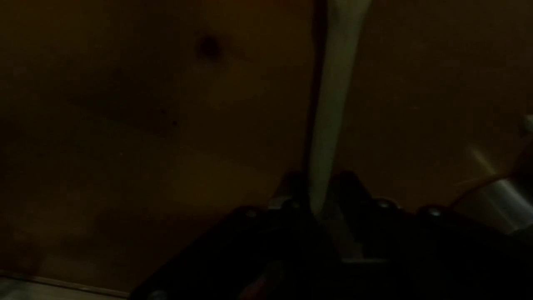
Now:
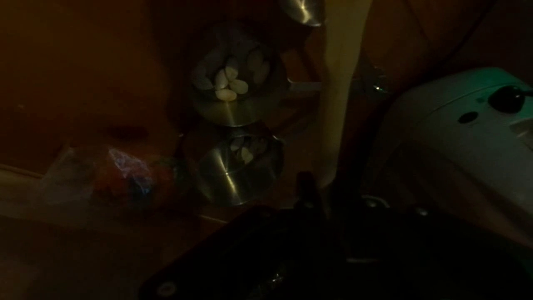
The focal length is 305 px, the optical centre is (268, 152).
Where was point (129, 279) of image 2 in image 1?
out of view
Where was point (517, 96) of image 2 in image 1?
out of view
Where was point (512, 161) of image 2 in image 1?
out of view
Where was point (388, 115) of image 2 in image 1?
out of view
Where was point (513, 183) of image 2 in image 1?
out of view
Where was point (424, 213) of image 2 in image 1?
on the gripper
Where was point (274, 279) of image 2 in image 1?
on the gripper
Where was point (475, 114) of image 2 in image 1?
out of view
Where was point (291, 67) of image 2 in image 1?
out of view
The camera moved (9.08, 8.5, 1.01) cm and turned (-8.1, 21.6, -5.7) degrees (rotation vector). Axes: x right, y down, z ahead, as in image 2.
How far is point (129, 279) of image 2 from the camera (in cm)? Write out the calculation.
Match in image 1: out of view, so can't triangulate
Depth by eye ≈ 28.0 cm
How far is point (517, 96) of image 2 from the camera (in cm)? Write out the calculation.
Match in image 1: out of view, so can't triangulate
Depth by eye ≈ 24.1 cm
